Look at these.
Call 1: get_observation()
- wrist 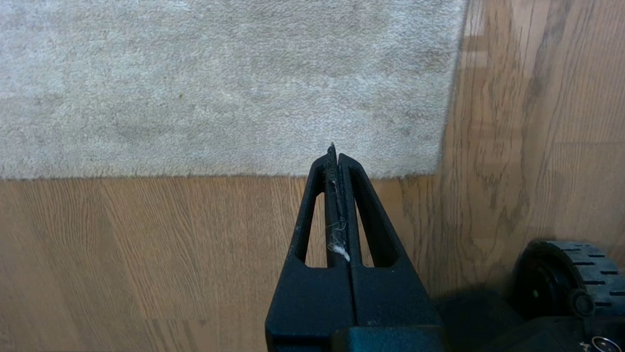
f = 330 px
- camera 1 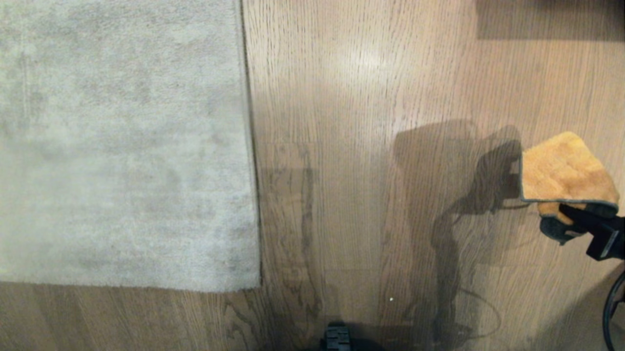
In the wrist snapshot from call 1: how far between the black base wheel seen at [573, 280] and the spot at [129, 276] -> 66.9 cm
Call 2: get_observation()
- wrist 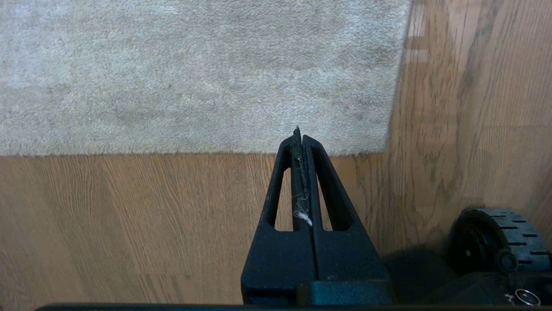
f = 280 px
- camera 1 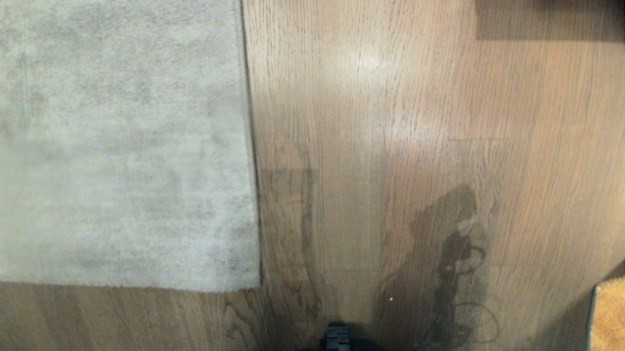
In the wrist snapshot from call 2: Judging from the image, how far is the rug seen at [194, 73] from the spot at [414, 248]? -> 52.1 cm
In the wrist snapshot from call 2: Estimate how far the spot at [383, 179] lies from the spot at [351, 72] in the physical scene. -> 20.1 cm
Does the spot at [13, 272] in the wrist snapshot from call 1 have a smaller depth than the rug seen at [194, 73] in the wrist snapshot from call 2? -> no
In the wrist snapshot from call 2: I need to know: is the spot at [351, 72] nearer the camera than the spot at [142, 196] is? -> yes
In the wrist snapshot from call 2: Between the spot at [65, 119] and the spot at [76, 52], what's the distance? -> 11.8 cm
